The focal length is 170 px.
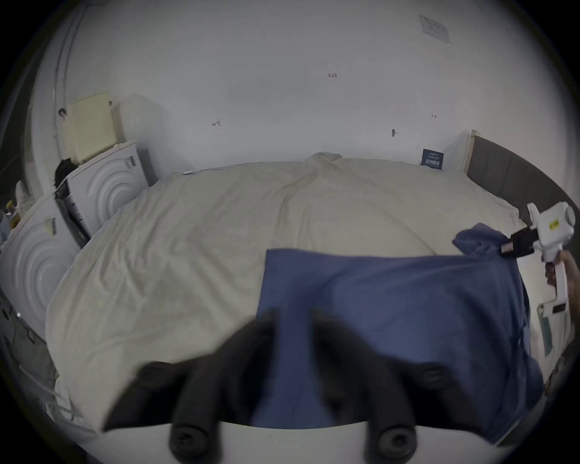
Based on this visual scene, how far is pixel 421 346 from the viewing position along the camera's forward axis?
160 mm

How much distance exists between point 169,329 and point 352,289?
11.57 inches

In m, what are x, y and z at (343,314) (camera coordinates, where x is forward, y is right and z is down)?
(0.216, 0.073, 0.115)

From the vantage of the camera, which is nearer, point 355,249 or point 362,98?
point 355,249

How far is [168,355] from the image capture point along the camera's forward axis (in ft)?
0.540

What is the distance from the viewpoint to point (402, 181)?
1.817 ft

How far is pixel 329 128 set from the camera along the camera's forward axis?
767 millimetres

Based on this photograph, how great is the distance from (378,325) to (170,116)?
1.348 meters

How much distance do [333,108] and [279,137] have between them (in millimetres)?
321

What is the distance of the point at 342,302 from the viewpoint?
0.754 feet

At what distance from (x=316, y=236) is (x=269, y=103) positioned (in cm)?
77.7

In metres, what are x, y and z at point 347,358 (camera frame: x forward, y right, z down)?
(0.056, 0.023, 0.051)

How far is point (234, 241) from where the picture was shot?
13.61 inches

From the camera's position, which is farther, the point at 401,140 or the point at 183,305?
the point at 401,140

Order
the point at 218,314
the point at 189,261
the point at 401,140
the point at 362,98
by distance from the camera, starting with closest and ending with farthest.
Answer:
the point at 218,314 → the point at 189,261 → the point at 362,98 → the point at 401,140

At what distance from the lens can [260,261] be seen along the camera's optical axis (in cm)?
30.0

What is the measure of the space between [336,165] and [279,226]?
0.459m

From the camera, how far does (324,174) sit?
598mm

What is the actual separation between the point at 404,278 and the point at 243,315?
10.47 inches

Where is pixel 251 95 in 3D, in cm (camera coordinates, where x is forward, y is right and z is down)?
(68.9, -20.3, -70.8)

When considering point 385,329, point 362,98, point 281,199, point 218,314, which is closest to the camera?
point 385,329

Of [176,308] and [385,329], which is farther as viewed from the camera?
[176,308]

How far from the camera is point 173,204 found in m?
0.526
